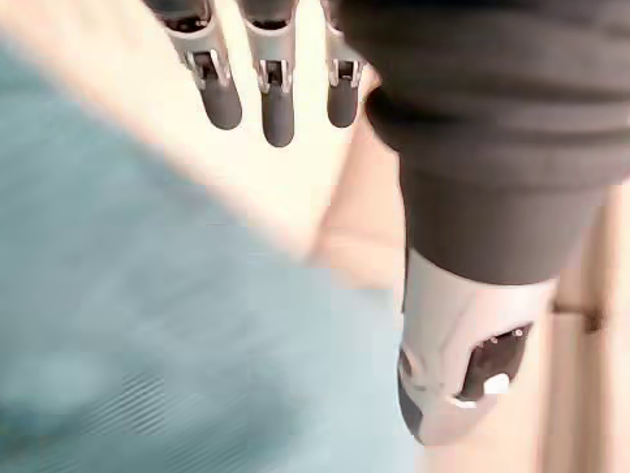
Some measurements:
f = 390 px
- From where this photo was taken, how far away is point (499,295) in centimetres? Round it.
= 7
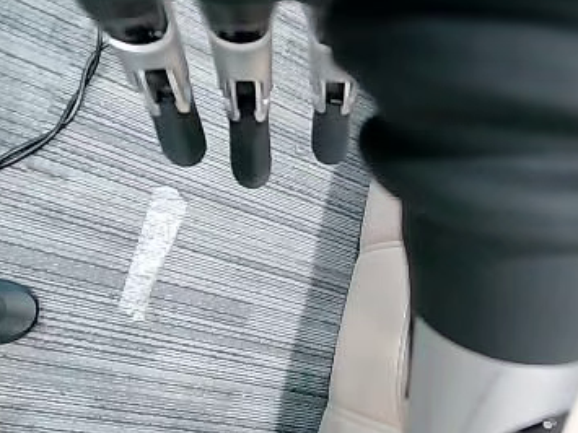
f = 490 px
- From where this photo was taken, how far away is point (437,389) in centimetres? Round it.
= 7
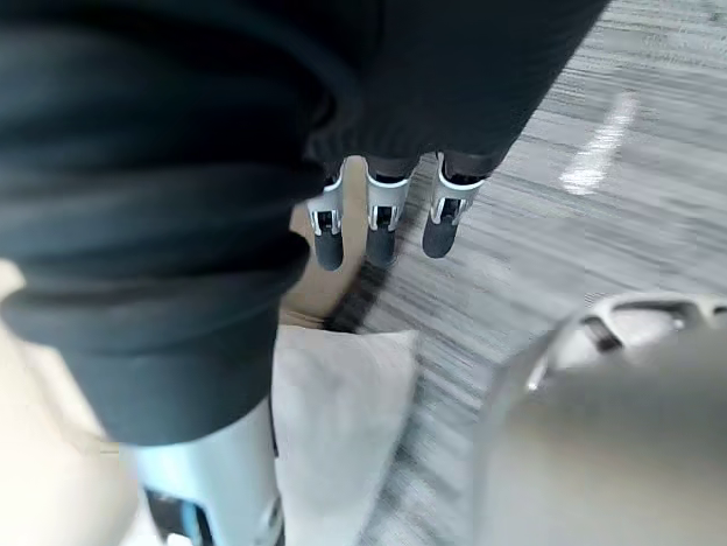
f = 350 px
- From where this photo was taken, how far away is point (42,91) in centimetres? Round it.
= 4
